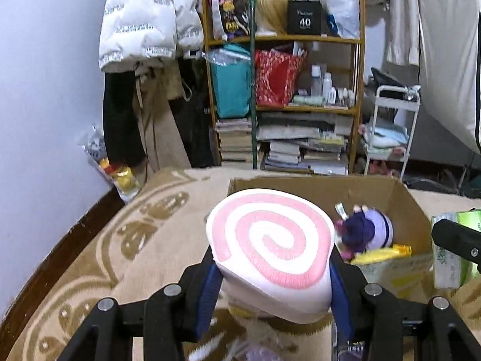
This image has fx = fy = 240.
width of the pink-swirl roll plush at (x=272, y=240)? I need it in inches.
2.1 in, roughly.
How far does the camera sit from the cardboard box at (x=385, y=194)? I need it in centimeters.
The depth is 32.8 cm.
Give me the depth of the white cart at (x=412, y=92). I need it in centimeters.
Maybe 74.7 cm.
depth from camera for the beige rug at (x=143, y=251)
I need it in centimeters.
Its depth is about 33.3 cm.
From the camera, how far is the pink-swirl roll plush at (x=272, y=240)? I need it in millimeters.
Somewhere near 104 mm.
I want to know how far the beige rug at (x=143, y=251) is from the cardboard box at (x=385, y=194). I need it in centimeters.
Roughly 39.4 cm.
